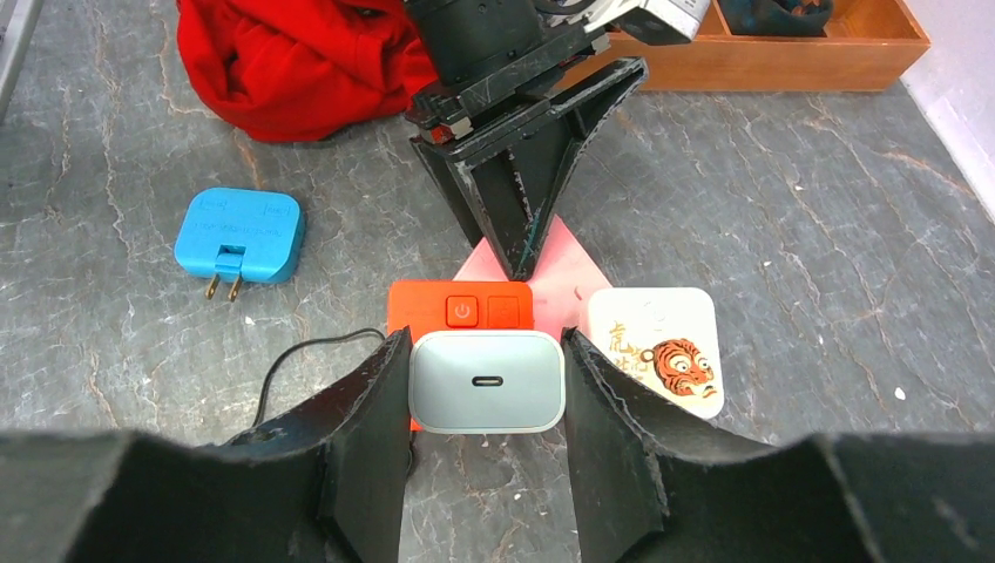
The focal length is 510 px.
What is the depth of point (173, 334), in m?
0.282
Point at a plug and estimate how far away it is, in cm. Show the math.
Location: (239, 239)
Edges: (178, 238), (298, 251)
Span in pixels = sqrt((298 - 178)**2 + (251 - 238)**2) = 121 px
Physical span ~ 6.8 cm
Distance from the camera = focal length * physical span / span in pixels = 510 * 6.8 / 121 = 28.7 cm
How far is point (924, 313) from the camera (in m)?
0.344
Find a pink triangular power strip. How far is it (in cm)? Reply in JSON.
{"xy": [568, 278], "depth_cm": 27.5}
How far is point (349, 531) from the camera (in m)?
0.075
